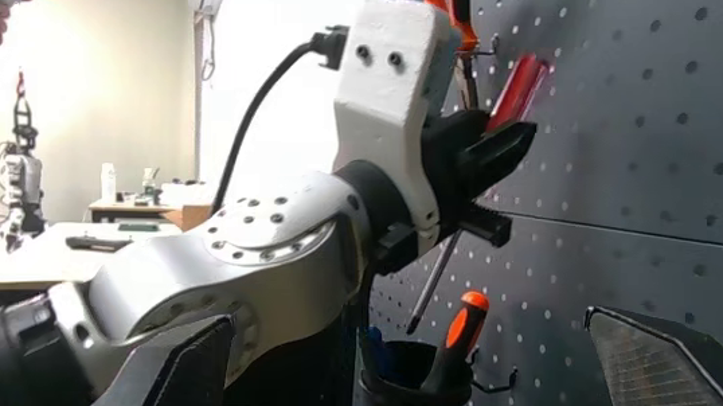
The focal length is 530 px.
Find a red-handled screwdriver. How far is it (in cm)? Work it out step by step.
Location: (465, 330)
Edges: (435, 393), (481, 293)
Size in pixels = sqrt((481 - 435)**2 + (393 - 293)**2) = 110 px
True size ~ 8.1 cm
Depth = focal length * true size / size in pixels = 530 * 8.1 / 110 = 39.0 cm
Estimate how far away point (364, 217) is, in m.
0.224
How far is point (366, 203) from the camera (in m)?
0.228
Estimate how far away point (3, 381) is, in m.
0.180
